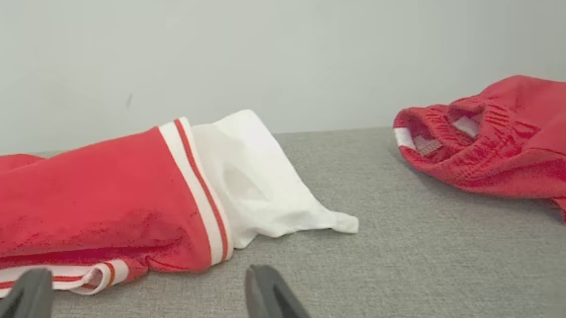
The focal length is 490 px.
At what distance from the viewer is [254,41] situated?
60.3 centimetres

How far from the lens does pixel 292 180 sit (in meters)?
0.313

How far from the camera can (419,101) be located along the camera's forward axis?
650mm

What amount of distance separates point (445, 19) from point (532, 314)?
443mm

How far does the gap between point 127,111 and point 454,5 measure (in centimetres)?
38.3

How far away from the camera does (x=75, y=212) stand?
0.222 m

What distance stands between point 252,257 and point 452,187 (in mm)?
141

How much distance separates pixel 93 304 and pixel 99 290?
1.1 centimetres

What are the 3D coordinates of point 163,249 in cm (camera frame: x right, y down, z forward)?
(-6.0, 4.5, 24.2)

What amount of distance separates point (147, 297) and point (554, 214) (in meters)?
0.244

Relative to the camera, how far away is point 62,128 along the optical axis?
60.7 centimetres

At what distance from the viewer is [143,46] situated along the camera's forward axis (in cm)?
58.9

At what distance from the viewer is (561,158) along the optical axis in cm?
31.5

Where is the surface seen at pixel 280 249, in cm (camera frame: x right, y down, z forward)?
(-0.1, 5.0, 27.5)

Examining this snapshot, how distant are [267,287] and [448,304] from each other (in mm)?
168

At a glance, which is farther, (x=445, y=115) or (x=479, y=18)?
(x=479, y=18)

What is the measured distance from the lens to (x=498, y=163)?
0.314 metres

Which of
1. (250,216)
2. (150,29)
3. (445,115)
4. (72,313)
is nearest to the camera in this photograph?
(72,313)

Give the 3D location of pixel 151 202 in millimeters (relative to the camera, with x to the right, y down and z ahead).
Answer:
(-65, 20, 237)

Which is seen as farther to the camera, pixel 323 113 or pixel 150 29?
pixel 323 113

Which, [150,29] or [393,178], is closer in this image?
[393,178]

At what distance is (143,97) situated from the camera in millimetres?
608

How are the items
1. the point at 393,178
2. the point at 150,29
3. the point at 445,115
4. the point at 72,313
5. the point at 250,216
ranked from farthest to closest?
the point at 150,29
the point at 445,115
the point at 393,178
the point at 250,216
the point at 72,313
